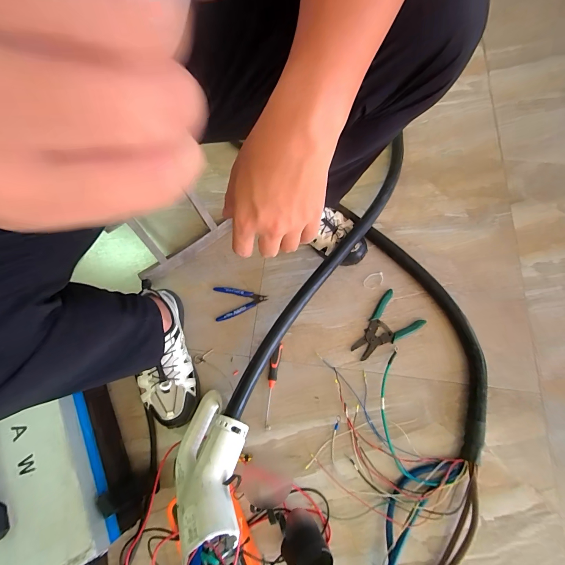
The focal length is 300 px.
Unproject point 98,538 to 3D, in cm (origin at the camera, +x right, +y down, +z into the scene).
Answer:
(-25.5, 35.4, 41.0)

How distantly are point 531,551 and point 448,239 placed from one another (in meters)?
0.63

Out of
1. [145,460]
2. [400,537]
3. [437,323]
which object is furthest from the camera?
[437,323]

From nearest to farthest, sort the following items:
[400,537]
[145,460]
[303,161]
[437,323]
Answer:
[303,161], [400,537], [145,460], [437,323]

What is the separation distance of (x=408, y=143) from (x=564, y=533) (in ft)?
3.03

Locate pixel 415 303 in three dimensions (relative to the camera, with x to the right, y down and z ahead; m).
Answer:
(0.303, 0.047, 0.673)

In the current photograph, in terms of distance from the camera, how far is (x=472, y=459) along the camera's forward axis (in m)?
0.55

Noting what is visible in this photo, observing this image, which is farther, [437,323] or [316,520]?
[437,323]

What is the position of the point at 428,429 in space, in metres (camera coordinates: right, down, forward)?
(0.288, 0.291, 0.586)

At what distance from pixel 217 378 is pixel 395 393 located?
14.63 inches

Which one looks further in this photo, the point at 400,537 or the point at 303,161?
the point at 400,537

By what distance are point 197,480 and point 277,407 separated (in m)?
0.20

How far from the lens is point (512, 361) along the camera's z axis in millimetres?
623

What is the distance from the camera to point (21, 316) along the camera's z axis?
0.23 meters

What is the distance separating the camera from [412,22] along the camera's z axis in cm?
27.6

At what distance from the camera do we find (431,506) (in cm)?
52.9

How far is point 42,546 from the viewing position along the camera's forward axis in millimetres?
398

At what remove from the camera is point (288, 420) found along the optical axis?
59.5 centimetres

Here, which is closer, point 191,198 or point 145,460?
point 145,460

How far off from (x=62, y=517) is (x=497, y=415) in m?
0.76

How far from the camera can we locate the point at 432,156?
0.85 metres

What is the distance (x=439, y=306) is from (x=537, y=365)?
21.9 centimetres

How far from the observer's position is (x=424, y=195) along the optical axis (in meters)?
0.78
